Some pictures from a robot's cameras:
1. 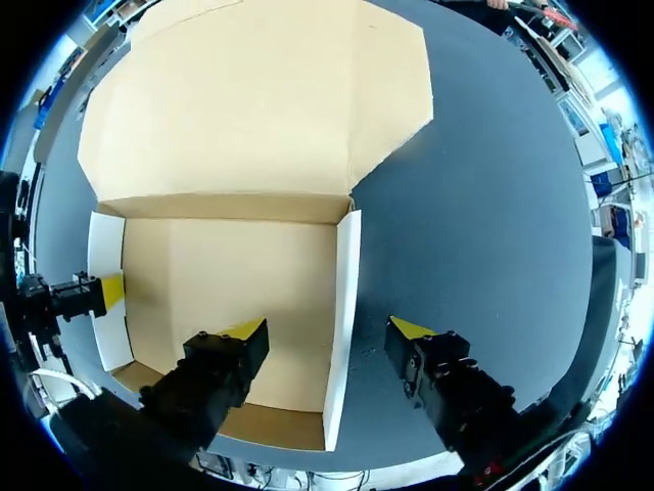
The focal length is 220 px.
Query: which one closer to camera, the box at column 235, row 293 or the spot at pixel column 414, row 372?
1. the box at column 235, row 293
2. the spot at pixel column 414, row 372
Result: 2.
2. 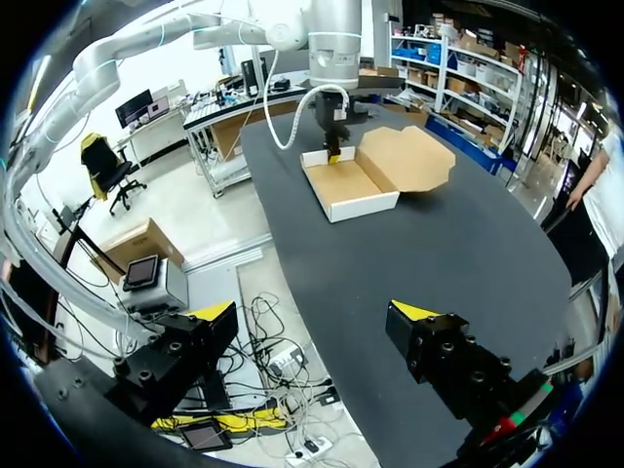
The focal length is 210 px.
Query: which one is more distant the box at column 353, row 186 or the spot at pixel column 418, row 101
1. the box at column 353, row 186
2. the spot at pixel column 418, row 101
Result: 2.
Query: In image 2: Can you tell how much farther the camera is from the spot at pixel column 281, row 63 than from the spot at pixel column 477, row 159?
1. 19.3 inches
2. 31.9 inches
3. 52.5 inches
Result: 1.
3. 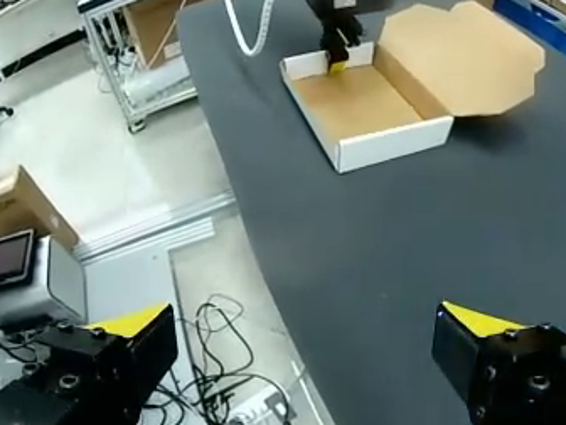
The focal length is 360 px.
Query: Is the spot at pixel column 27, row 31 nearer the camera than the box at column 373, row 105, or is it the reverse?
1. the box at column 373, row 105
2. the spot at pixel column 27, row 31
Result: 1.
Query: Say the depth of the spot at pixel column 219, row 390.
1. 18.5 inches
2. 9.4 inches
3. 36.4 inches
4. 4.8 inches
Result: 3.
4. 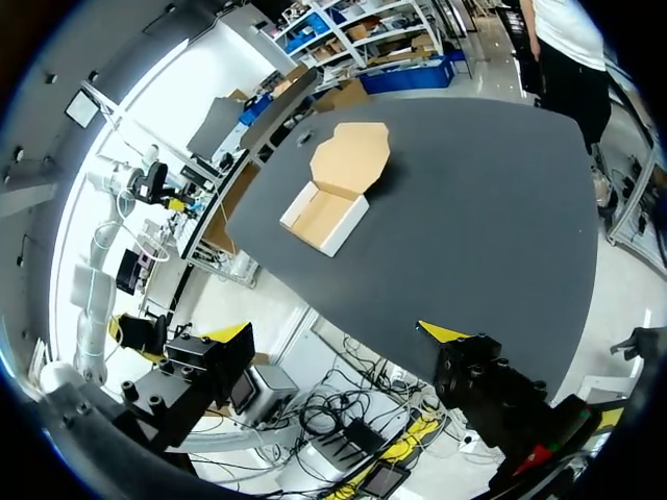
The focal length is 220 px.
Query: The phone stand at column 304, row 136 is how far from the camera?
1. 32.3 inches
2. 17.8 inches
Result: 1.
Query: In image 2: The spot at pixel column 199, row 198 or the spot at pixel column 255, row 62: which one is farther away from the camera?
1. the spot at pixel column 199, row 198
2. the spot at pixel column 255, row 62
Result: 1.
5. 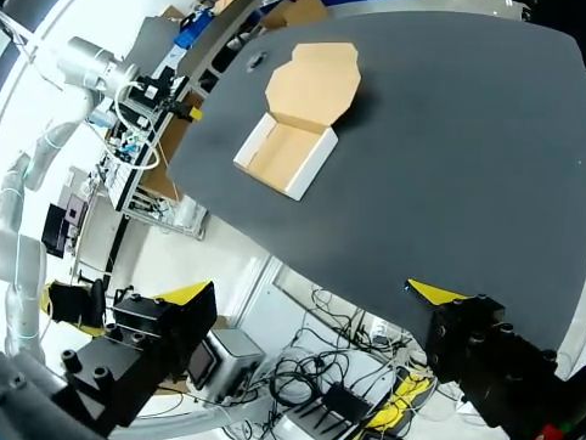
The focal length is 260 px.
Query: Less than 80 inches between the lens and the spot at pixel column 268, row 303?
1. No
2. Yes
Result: 2.
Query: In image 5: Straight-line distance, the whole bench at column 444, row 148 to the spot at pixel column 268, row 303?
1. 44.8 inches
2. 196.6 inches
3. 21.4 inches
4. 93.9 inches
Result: 1.
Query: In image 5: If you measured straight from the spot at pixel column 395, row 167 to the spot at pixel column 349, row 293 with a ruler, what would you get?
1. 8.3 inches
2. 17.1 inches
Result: 1.
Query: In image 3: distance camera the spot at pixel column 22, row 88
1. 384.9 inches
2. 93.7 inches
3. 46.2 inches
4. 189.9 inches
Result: 2.
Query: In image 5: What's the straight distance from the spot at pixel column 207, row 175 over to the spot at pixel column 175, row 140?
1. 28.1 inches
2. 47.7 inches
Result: 2.
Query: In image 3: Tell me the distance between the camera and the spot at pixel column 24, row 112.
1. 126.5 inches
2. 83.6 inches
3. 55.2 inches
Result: 2.
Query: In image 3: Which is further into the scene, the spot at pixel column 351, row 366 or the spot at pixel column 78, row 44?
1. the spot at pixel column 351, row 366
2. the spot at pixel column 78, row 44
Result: 2.
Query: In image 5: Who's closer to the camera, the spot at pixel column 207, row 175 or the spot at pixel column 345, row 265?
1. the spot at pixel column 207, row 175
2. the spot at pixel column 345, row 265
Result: 2.
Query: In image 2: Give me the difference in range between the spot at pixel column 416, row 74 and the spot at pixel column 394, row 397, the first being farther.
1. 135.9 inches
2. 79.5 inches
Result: 2.
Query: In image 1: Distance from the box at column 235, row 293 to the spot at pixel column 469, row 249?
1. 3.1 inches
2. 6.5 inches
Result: 2.
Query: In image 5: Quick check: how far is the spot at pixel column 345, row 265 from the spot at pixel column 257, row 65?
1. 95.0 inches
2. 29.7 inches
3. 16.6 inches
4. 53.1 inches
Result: 2.
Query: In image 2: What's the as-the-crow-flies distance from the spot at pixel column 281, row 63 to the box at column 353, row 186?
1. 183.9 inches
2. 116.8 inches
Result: 2.
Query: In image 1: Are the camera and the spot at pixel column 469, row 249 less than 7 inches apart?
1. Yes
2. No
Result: 1.
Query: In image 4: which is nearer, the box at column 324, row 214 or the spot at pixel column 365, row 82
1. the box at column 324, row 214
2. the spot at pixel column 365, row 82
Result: 1.
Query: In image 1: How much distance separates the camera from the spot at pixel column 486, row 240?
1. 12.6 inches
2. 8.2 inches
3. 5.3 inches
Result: 3.
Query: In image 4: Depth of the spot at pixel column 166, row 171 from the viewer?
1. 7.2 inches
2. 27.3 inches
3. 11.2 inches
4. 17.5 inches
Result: 4.
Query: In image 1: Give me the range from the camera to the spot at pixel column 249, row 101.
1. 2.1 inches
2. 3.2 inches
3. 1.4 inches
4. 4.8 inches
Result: 4.
